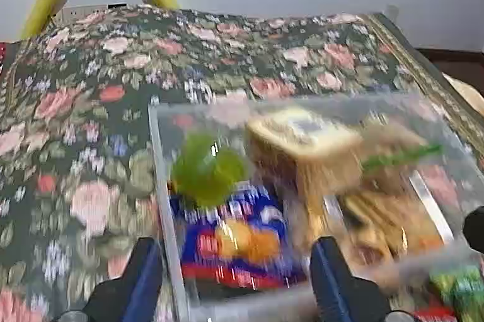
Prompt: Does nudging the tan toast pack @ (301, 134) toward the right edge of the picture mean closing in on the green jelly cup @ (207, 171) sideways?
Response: No

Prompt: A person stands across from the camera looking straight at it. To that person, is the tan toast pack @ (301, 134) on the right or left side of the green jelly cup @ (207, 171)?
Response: Left

